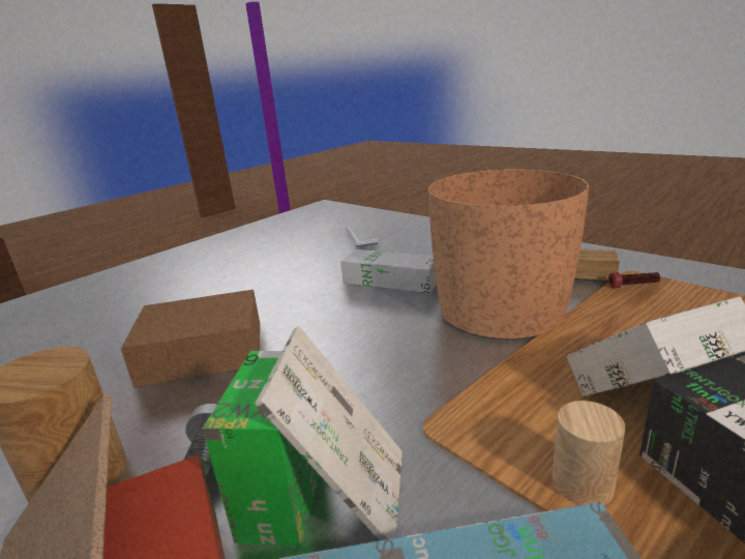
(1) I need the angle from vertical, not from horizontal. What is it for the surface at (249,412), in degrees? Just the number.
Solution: 90
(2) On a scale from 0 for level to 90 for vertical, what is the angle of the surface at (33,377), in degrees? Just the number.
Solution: 0
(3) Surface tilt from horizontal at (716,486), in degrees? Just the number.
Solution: 90
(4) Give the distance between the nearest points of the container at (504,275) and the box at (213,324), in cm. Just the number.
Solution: 16.5
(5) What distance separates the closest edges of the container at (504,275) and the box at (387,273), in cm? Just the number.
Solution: 1.8
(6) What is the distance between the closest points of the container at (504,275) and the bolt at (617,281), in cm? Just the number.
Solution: 5.6
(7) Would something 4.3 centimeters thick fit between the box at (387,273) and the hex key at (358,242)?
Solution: Yep.
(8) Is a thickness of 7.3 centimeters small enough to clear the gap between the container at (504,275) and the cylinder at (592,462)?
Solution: Yep.
